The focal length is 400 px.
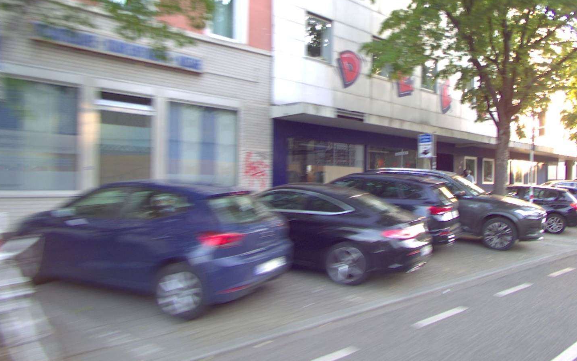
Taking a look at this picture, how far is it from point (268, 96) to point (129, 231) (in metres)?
8.04

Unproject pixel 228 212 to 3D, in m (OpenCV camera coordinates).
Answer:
(-0.70, 0.35, 4.72)

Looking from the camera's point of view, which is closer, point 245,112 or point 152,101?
point 152,101

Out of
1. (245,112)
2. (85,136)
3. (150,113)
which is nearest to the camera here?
(85,136)

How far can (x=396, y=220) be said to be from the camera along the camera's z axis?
5.72 metres

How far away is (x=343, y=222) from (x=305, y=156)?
13.7 metres

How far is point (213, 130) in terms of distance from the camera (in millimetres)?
11204

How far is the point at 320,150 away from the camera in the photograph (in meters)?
16.9

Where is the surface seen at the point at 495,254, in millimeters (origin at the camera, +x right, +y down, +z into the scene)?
(4408, 1508, 8232)

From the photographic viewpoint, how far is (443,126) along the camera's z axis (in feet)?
48.5

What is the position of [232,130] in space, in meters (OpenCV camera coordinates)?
(-1.58, -1.38, 11.56)

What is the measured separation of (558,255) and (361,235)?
18.4 ft

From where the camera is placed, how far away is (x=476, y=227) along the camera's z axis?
9.16m

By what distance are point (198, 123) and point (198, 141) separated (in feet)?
1.54

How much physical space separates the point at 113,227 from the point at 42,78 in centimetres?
562

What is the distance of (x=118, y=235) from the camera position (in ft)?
15.6

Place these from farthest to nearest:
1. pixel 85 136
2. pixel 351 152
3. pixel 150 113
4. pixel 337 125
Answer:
pixel 351 152 → pixel 337 125 → pixel 150 113 → pixel 85 136

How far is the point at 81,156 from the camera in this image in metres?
9.17

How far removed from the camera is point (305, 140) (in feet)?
48.0

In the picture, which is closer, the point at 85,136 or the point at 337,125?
the point at 85,136

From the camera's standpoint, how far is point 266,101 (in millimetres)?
12017

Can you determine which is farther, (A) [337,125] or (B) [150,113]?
(A) [337,125]

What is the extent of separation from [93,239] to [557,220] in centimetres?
1276
